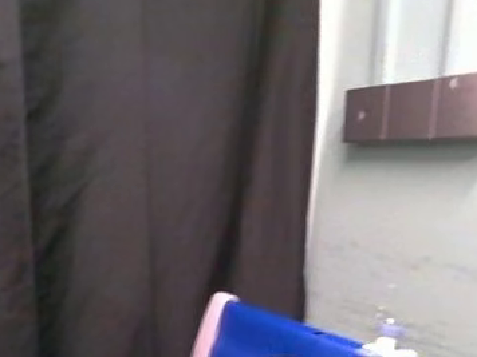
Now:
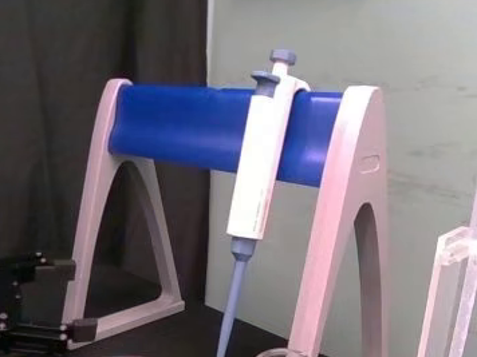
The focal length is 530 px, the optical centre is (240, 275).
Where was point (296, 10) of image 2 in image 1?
[398, 192]
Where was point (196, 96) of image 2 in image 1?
[297, 333]
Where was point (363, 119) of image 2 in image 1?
out of view
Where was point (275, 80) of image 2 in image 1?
out of view
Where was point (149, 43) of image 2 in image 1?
[253, 214]
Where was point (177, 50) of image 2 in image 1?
[279, 218]
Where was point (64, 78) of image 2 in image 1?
[173, 248]
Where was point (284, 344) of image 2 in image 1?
out of view
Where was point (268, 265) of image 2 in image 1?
out of view
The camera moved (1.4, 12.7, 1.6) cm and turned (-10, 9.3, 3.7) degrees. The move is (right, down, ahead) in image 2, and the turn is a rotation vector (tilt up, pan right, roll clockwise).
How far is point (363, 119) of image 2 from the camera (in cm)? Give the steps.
In image 1: out of view, so can't triangulate
Depth by eye ~ 35.5 cm
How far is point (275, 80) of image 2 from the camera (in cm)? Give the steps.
In image 1: out of view, so can't triangulate
Depth by eye ~ 37.1 cm
